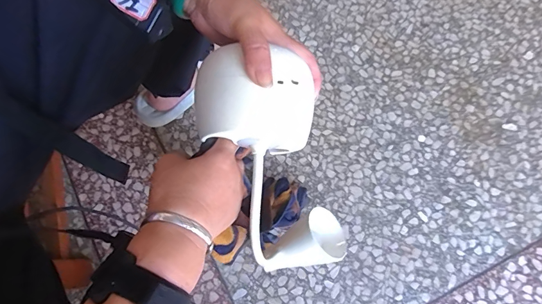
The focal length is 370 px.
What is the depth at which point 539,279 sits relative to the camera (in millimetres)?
680

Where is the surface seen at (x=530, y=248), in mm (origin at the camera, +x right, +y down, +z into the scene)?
(487, 182, 696)

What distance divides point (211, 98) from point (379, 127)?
0.522 meters

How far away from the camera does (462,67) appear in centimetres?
79.6

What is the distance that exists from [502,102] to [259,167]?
683mm

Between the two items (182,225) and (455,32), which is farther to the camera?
(455,32)

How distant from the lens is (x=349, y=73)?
0.791 m

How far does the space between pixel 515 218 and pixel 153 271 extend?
2.368ft

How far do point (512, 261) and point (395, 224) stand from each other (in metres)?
0.222

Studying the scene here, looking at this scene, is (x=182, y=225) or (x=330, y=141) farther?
(x=330, y=141)

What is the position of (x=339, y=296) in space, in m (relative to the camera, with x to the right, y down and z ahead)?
(0.123, 0.260, 0.665)

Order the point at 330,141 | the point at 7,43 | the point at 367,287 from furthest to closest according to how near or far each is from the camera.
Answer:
the point at 330,141
the point at 367,287
the point at 7,43

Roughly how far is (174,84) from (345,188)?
1.267 feet

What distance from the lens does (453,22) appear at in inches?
32.51

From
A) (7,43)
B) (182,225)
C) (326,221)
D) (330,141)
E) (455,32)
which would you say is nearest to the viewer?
(182,225)

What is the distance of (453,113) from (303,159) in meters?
0.329

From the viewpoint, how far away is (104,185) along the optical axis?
0.711 metres

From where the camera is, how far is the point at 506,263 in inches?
27.01

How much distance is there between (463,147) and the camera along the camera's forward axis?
747mm

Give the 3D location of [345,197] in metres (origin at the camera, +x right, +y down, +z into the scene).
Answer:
(0.144, 0.087, 0.714)

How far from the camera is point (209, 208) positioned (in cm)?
29.3

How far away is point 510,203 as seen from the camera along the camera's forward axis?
0.719 m
